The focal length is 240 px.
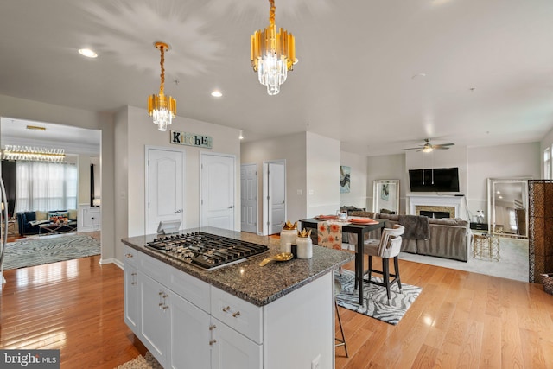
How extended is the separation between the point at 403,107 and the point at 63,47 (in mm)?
4528

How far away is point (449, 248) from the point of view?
14.8ft

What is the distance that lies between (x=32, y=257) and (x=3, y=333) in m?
3.19

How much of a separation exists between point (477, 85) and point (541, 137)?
5.35 m

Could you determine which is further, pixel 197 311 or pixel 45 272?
pixel 45 272

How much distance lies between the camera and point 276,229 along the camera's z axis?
7152 millimetres

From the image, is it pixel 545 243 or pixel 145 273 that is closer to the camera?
pixel 145 273

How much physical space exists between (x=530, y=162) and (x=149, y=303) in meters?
9.79

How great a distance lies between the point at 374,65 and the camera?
8.77ft

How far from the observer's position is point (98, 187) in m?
8.06

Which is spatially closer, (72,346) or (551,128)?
(72,346)

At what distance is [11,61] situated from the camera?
258 centimetres

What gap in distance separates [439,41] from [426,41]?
116 mm

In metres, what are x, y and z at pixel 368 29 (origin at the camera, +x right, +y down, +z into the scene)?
(0.78, -1.31, 2.07)

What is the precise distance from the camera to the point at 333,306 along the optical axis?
1.60 meters

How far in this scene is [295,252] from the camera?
1.64 meters

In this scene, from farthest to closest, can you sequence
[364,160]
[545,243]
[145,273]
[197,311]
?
[364,160] > [545,243] > [145,273] > [197,311]

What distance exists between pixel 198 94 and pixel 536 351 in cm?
457

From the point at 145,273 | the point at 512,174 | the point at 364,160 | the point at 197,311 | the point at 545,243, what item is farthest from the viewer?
the point at 364,160

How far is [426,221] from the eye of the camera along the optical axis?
4.56 meters

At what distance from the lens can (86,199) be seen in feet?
25.7

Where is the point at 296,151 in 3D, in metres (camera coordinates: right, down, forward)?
(0.50, -0.81, 6.00)

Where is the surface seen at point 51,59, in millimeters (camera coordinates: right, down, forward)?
(-2344, -1305, 2533)
